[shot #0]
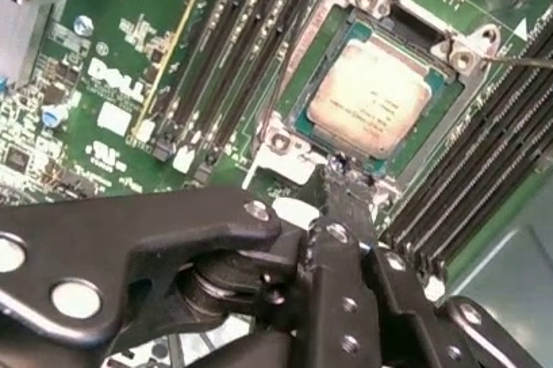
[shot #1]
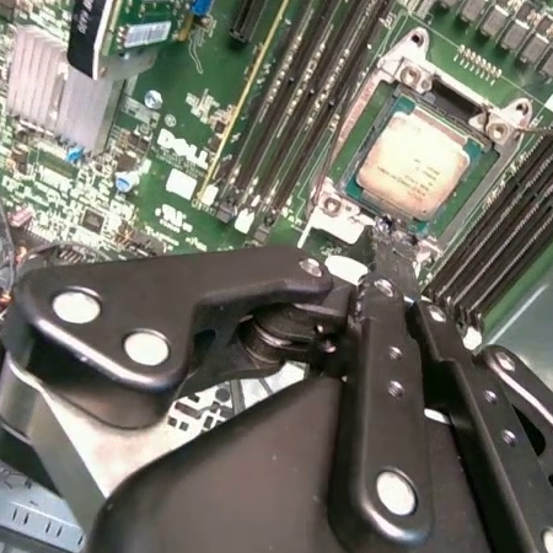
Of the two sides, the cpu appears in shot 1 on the right.
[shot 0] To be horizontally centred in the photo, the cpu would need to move left.
